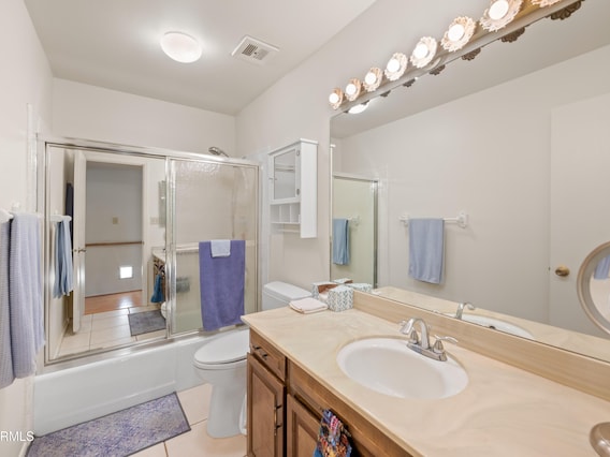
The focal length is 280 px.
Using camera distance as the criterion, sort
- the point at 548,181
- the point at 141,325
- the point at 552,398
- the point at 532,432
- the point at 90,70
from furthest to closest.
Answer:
the point at 141,325
the point at 90,70
the point at 548,181
the point at 552,398
the point at 532,432

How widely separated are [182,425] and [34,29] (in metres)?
2.76

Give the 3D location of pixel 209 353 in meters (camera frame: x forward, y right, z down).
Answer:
(1.83, -0.62, 0.81)

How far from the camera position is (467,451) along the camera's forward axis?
24.8 inches

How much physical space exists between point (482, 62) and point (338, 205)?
1030mm

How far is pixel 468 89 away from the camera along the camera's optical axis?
122cm

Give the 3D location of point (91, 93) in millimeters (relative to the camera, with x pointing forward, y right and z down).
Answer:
(2572, -1963, -1242)

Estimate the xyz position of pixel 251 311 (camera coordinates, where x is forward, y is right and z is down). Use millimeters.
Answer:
(2709, -513, 800)

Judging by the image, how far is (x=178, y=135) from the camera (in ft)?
9.89

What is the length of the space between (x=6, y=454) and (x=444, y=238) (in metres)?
2.30

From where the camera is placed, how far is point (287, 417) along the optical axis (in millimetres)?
1134

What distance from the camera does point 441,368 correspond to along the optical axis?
101 cm

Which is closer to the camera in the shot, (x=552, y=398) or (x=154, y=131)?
(x=552, y=398)

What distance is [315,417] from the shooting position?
0.98 m

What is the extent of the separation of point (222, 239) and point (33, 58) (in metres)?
1.72

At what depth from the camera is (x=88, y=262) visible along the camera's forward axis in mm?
3819

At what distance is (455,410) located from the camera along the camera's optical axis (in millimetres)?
763

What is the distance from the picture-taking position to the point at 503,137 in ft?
3.60

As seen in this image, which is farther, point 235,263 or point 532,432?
point 235,263

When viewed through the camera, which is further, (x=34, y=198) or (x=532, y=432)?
(x=34, y=198)

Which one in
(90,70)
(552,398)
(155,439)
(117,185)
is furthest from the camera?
(117,185)

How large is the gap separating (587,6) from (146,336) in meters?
3.24

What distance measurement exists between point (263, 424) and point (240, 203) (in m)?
1.83
